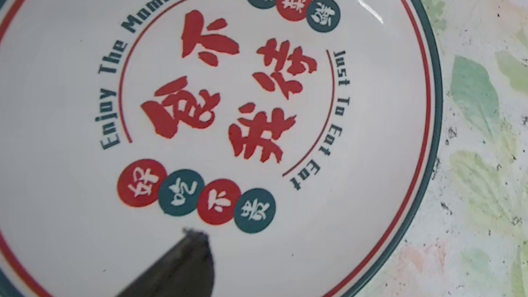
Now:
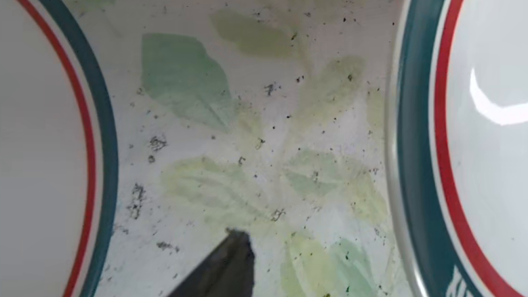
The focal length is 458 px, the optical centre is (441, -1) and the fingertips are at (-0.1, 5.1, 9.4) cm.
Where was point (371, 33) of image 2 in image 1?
out of view
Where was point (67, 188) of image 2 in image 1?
[411, 137]
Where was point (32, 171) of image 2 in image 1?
[396, 121]
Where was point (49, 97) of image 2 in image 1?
[411, 80]
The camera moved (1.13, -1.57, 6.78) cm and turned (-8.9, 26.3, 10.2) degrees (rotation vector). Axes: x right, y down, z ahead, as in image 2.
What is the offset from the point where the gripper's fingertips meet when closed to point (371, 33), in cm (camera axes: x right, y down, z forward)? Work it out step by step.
Same point in image 1: out of view, so can't triangulate
Depth by eye ~ 29.9 cm
Right of the camera = (x - centre x) * depth / focal length = (371 - 441) * 29.9 / 458 = -4.6 cm
Down from the camera = (y - centre y) * depth / focal length = (33 - (-1)) * 29.9 / 458 = 2.2 cm
Offset = (right, down, depth) - fingertips = (-4.6, 2.2, 29.9) - (-0.1, 5.1, 9.4) = (-4.5, -2.9, 20.5) cm
Would the fingertips close on that exact spot? no
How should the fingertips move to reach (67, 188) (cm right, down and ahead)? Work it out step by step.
Same point in image 1: (411, 137)
Lens distortion: small
Corrected for the turn = (411, 137) rotated by (8.9, -26.3, -10.2) degrees = (206, 98)
Shift in x = 206 - 67 = 139 px
Pixels from centre = 206 - 441 = -235 px
Depth = (focal length * move right - pixels from centre * move ahead) / shift = (458 * 1.13 - (-235) * 6.78) / 139 = (517.54 - (-1593.3)) / 139 = 2110.84 / 139 = 15.2 cm
Right of the camera ~ -12.4 cm
Down from the camera ~ 5.9 cm
Offset = (right, down, depth) - fingertips = (-12.4, 5.9, 15.2) - (-0.1, 5.1, 9.4) = (-12.3, 0.8, 5.8) cm
Would the fingertips close on that exact spot? no
